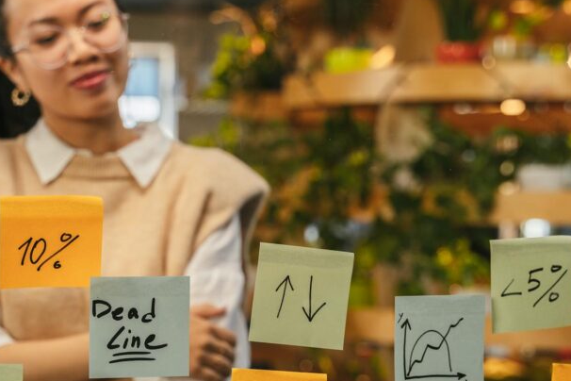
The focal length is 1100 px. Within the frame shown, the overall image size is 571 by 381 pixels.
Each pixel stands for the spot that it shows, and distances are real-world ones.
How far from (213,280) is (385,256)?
2.34 m

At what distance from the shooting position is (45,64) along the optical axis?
4.08ft

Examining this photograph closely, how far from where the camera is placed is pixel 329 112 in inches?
160

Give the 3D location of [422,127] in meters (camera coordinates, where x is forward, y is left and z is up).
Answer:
(3.66, -0.45, 0.21)

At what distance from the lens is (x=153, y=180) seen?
4.18 ft

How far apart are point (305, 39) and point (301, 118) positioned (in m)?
0.45

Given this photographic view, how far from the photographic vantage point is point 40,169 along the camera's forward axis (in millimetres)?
1269

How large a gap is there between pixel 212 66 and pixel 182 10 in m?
4.01

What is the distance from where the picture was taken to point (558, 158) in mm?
3468

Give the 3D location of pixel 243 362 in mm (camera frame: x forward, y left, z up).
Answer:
(1277, 49, -201)

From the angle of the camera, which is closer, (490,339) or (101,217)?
(101,217)

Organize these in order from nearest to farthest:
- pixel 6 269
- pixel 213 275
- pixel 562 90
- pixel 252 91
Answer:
pixel 6 269 < pixel 213 275 < pixel 562 90 < pixel 252 91

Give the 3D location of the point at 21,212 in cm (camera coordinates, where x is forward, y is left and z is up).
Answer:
(104, 25, -2)

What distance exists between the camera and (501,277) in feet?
3.64

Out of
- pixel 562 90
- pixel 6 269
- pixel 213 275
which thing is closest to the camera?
pixel 6 269

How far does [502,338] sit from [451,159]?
2.16 feet

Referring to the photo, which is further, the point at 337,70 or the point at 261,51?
the point at 261,51

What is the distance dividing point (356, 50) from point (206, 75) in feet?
6.36

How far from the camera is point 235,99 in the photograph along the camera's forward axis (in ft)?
15.3

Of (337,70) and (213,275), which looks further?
(337,70)

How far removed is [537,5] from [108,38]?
2882mm

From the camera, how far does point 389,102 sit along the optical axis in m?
3.68

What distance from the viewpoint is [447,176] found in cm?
358
